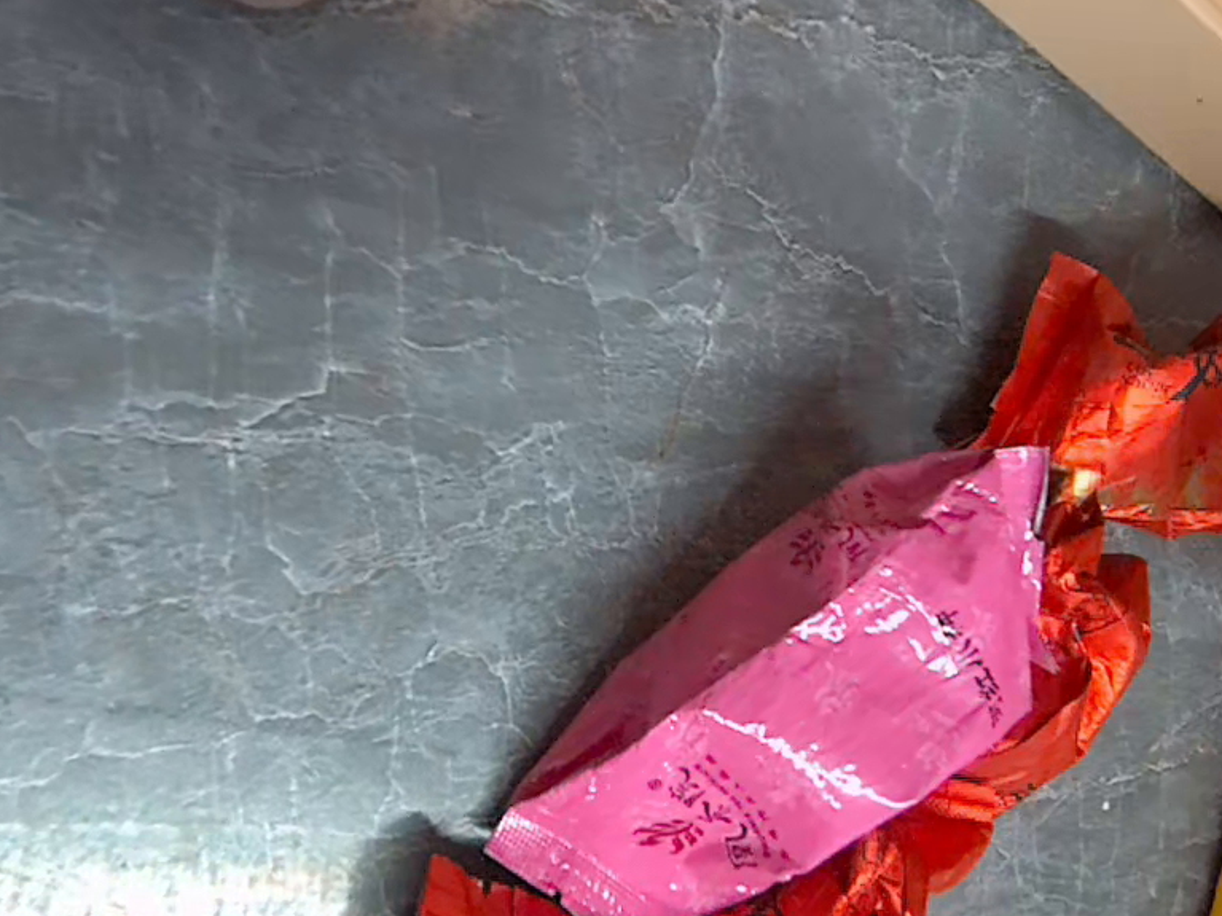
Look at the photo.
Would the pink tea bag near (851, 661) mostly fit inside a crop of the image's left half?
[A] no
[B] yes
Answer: A
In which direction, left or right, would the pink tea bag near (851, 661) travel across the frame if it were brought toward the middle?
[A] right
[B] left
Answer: B
